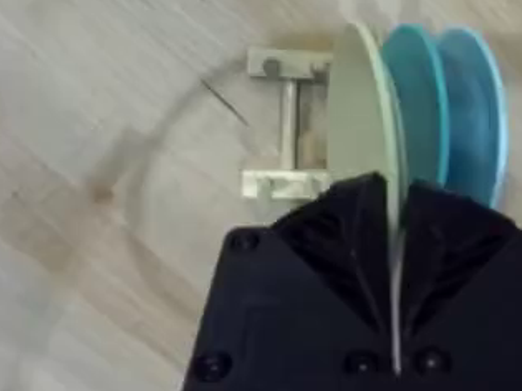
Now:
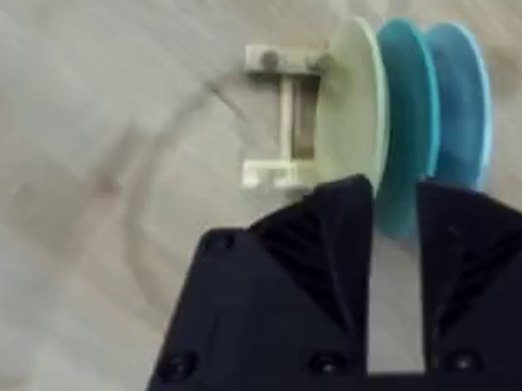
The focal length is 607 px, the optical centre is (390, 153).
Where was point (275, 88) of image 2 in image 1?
[279, 93]
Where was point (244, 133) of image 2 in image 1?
[245, 139]
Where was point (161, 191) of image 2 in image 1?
[158, 200]
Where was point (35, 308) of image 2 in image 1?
[25, 320]
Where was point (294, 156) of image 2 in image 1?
[296, 165]
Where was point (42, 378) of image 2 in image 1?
out of view
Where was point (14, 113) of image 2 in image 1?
[6, 116]
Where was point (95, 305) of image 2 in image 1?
[87, 318]
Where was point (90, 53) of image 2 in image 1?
[86, 54]
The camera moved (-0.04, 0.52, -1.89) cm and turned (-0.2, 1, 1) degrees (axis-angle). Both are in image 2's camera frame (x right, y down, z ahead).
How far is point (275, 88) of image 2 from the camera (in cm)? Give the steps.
In image 1: (279, 93)
Lens distortion: small
Corrected for the turn = (279, 93) rotated by (0.2, -1, -1) degrees = (267, 93)
Parallax in x = 267 − 275 = -8 px, too small to triangulate
Estimated depth ≈ 36.5 cm
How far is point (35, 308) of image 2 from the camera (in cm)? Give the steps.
In image 1: (25, 320)
Lens distortion: small
Corrected for the turn = (25, 320) rotated by (0.2, -1, -1) degrees = (14, 326)
Parallax in x = 14 − 35 = -21 px
Pixels from centre = 14 − 390 = -376 px
Depth = (focal length × move right − pixels from centre × move ahead) / parallax = (607 × (-0.04) − (-376) × (-1.89)) / (-21) = (-24.28 − 710.64) / (-21) = -734.92 / (-21) = 35.0 cm
